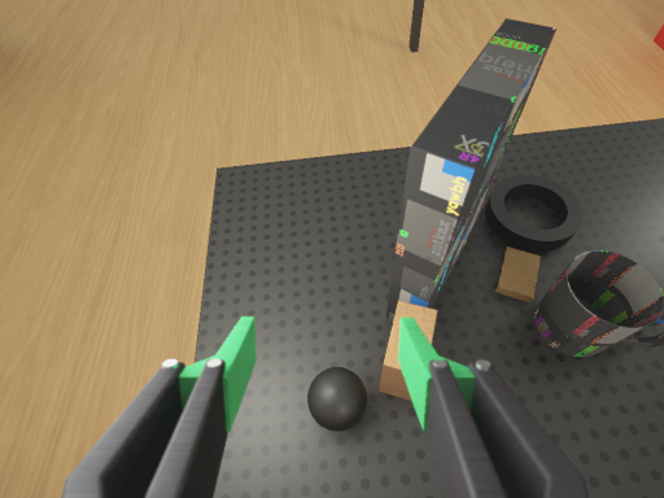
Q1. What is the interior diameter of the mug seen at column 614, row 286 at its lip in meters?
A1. 0.077 m.

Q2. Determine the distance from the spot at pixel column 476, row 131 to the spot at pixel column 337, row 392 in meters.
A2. 0.239 m.

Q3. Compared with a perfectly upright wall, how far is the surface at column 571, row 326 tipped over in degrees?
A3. 2 deg.

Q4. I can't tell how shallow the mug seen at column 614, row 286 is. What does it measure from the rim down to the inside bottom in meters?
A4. 0.083 m.

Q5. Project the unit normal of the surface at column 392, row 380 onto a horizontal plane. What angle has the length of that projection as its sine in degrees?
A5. 90 deg.

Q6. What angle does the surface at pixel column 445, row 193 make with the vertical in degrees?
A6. 0 deg.

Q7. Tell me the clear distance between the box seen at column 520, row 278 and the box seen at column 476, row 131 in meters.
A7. 0.045 m.

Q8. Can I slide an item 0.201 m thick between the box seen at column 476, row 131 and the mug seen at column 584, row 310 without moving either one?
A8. Nope.

